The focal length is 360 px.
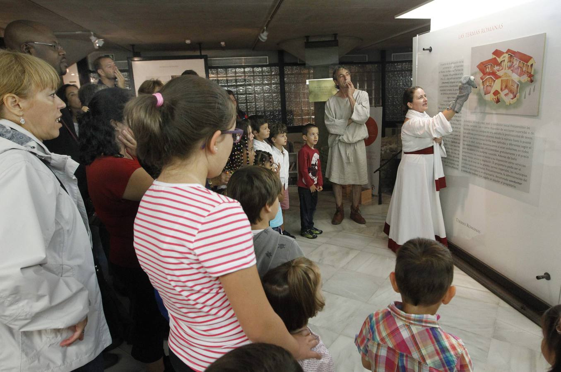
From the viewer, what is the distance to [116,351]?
7.77ft

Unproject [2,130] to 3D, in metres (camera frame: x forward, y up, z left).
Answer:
(1.11, 0.17, 0.86)

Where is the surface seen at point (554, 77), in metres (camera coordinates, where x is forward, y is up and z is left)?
(2.24, 0.68, -1.72)

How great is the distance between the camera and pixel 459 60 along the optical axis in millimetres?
3152

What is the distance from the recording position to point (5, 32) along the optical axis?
2307mm

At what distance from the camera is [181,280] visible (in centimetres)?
85

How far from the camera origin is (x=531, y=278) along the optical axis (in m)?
2.56

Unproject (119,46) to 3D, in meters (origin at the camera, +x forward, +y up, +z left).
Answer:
(5.62, 2.18, 2.52)

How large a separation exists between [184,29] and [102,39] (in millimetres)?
1083

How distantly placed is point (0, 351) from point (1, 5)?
3.18 meters

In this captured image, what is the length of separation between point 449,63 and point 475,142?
797 millimetres

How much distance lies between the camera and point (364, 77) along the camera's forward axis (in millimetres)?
8562

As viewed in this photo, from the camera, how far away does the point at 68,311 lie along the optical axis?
3.61 feet

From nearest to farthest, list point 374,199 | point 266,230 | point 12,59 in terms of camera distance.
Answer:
1. point 12,59
2. point 266,230
3. point 374,199

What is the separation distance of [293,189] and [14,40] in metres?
4.85

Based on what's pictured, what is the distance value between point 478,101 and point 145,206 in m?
2.94

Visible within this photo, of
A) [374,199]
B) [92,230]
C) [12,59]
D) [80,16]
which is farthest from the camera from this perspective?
[374,199]

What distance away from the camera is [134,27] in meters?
4.35

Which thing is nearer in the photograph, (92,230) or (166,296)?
(166,296)

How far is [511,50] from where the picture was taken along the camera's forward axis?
257 centimetres

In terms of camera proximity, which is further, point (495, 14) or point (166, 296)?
point (495, 14)

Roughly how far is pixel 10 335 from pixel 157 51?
6.67 meters

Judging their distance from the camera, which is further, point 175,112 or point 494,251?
point 494,251
